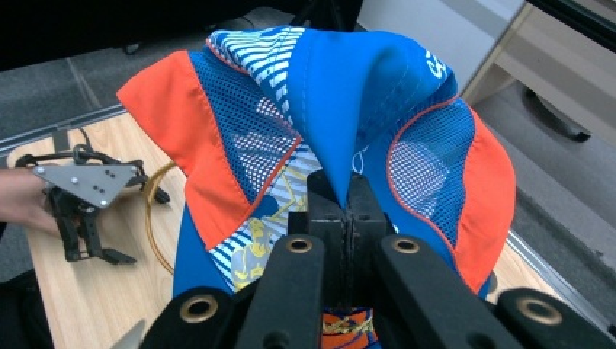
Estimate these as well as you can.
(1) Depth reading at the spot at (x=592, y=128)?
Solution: ~1.170 m
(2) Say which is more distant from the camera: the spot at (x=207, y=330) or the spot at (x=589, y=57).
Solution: the spot at (x=589, y=57)
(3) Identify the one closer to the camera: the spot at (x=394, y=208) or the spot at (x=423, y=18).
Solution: the spot at (x=394, y=208)
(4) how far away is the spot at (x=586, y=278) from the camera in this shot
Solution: ~1.178 m
